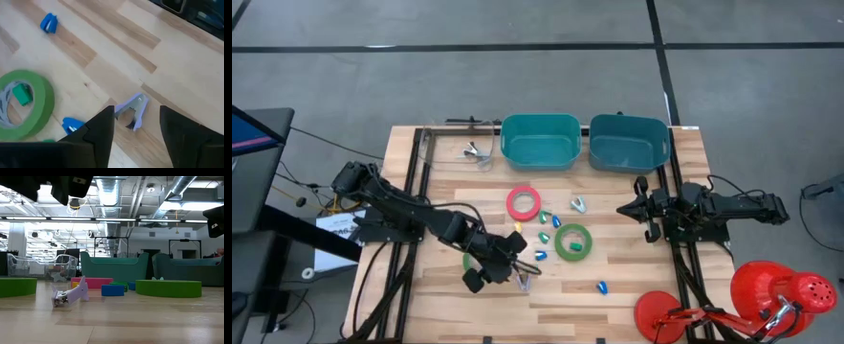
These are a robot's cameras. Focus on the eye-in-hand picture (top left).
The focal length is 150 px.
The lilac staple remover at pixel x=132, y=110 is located 0.126 meters from the end effector's fingertips.
